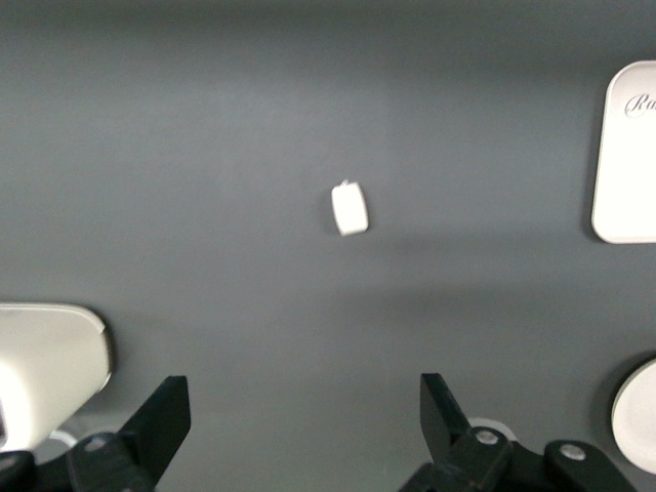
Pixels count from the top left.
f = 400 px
the surface at (150, 336) range from camera	57.8 centimetres
distance between the surface at (521, 31) and the surface at (619, 175)	22.2 centimetres
lens-to-surface at (521, 31) distance	47.5 centimetres
the surface at (329, 66) or the surface at (521, 355) in front	The surface at (329, 66)
d(the surface at (329, 66), the surface at (521, 355))	47.4 centimetres
the surface at (434, 176) z distance from camera	51.6 centimetres
the surface at (619, 175) depth from viewpoint	50.5 centimetres
